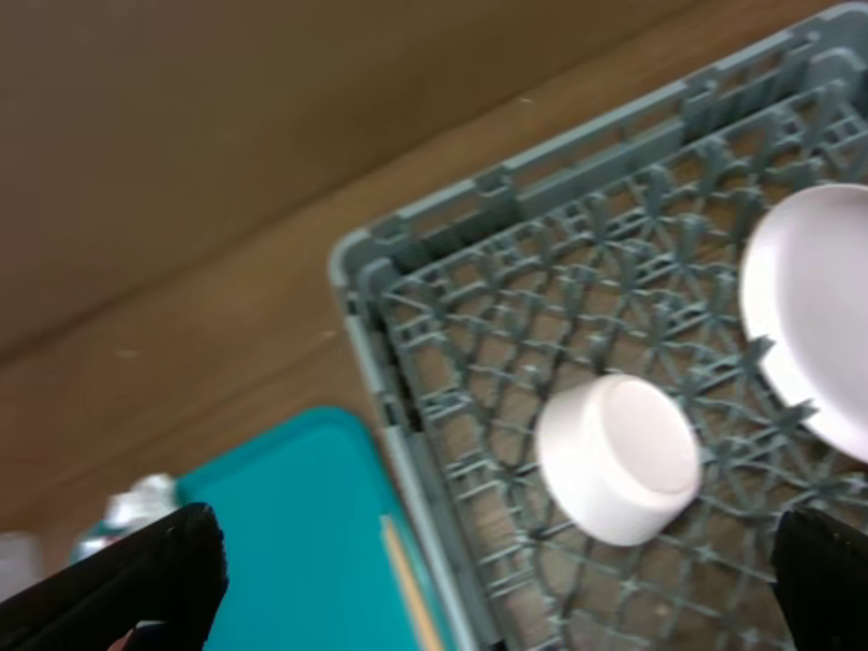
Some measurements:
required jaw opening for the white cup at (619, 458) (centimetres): 11.0
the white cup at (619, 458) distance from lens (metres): 0.368
